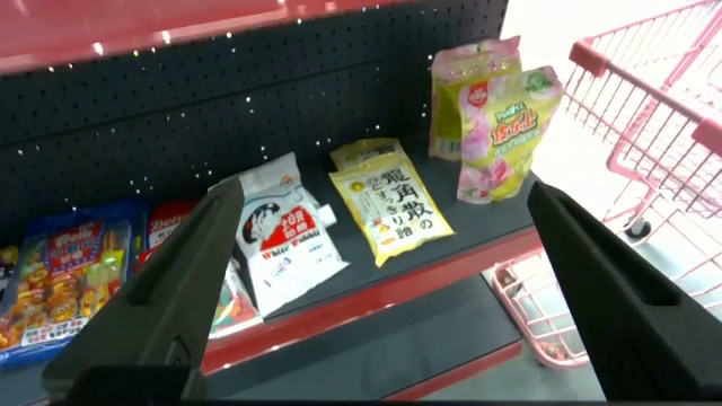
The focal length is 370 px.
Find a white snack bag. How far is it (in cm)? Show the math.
Position in the image: (282, 235)
Edge pixels: (241, 250), (322, 215)
Apparent size = √((322 − 241)² + (250 − 215)²) = 88 px
True size ≈ 12.6 cm
Distance from the camera = focal length × true size ÷ apparent size = 370 × 12.6 ÷ 88 = 53.0 cm
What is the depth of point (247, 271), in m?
0.518
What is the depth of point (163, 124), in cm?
54.6
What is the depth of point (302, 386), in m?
0.790
